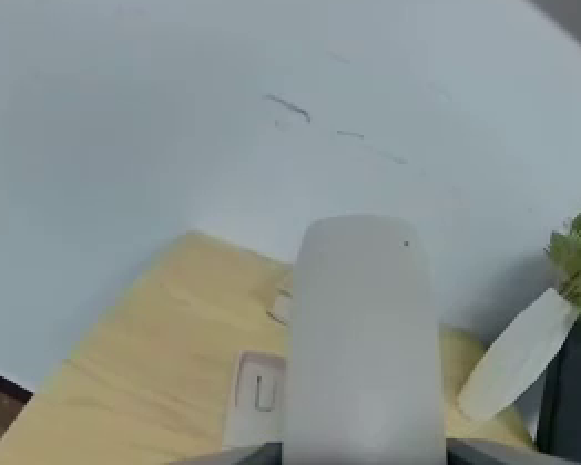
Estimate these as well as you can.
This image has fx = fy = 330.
the spot at <531, 331> depth value	33.2 cm
est. distance the spot at <78, 410> to the spot at <156, 404>	6.9 cm
the white telephone handset located at <358, 388> range from camera	8.4 cm
deeper object, the spot at <300, 102> vs the spot at <78, 410>	the spot at <300, 102>
the spot at <83, 151> distance from lens	60.4 cm
the spot at <557, 193> camera range	51.8 cm
